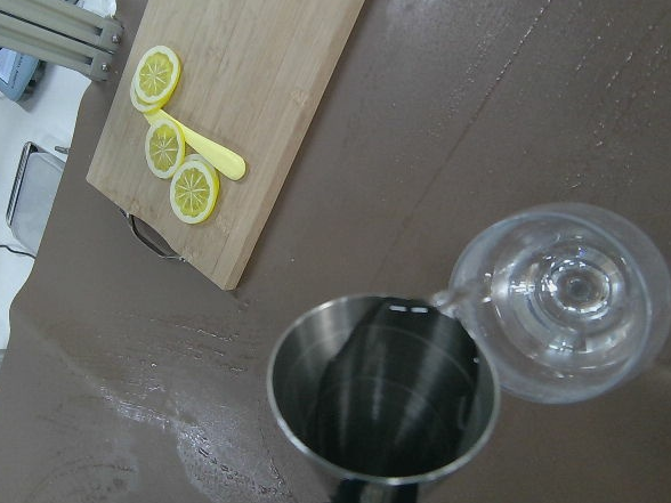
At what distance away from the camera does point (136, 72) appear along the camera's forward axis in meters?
0.528

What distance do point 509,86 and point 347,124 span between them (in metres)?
0.130

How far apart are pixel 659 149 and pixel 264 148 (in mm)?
293

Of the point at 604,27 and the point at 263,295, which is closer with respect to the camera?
the point at 604,27

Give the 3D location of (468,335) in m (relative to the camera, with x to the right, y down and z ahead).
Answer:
(0.041, 0.026, 0.162)

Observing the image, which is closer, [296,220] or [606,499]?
[606,499]

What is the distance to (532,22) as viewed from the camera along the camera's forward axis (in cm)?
36.1

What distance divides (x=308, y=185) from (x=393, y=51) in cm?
12.7

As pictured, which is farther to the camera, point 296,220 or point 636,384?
point 296,220

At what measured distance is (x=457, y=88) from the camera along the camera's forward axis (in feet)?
1.274

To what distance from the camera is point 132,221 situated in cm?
56.5

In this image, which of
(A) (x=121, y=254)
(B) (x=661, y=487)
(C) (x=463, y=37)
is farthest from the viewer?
(A) (x=121, y=254)

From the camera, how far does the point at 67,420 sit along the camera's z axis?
63.0 centimetres

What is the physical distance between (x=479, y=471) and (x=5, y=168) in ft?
2.943

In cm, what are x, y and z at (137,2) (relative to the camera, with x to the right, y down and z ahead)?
(-21.0, -26.4, 55.9)

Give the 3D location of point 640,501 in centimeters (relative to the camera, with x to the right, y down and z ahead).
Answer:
(18.8, 15.4, 32.7)

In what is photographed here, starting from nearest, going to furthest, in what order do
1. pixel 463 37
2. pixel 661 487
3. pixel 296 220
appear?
1. pixel 661 487
2. pixel 463 37
3. pixel 296 220

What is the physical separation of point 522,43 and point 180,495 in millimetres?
510

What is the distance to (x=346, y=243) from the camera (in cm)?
43.5

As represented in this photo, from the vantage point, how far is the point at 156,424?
1.808ft

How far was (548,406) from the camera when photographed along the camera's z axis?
0.355 m

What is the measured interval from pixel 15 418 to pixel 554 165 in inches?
28.07

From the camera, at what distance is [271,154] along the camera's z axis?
0.454m
